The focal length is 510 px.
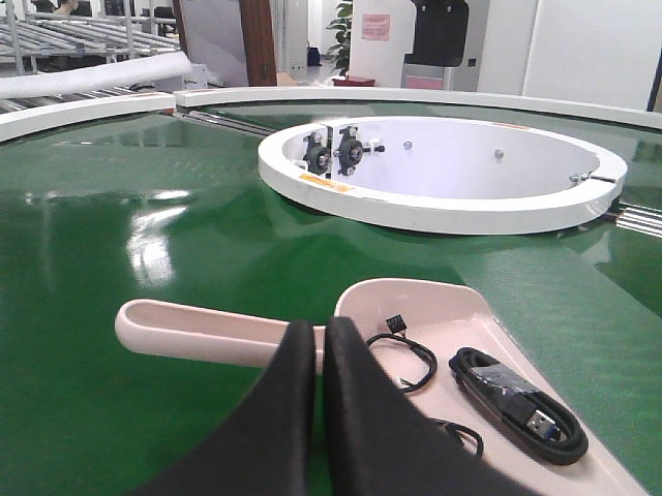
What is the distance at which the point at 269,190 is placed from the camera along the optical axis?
29.79 inches

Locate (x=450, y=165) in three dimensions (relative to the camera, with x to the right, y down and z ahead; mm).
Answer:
(299, -134, 1147)

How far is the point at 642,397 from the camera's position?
1.195 feet

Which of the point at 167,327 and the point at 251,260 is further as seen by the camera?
the point at 251,260

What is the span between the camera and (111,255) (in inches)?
21.40

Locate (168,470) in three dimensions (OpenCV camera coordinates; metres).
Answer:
(-0.021, 0.034, 0.071)

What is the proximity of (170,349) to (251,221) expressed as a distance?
0.382m

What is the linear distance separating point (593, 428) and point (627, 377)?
7.2 cm

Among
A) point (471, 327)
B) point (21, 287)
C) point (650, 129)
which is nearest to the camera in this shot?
point (471, 327)

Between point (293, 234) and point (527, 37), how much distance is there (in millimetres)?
3418

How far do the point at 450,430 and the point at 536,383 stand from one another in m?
0.092

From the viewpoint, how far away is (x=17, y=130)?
3.300ft

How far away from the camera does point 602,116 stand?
55.98 inches

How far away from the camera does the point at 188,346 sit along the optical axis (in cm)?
27.1

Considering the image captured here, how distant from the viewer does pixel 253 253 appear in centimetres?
56.1

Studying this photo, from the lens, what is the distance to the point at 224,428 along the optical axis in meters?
0.079

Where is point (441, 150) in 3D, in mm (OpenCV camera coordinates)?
(278, -169, 1149)

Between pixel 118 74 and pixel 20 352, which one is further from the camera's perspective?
pixel 118 74

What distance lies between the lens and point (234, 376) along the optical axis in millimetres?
370

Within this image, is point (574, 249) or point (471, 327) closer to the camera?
point (471, 327)

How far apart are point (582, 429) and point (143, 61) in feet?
5.855

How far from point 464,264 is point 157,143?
27.56 inches

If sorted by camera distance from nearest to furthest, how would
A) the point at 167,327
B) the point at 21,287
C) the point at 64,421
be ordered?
the point at 167,327 < the point at 64,421 < the point at 21,287
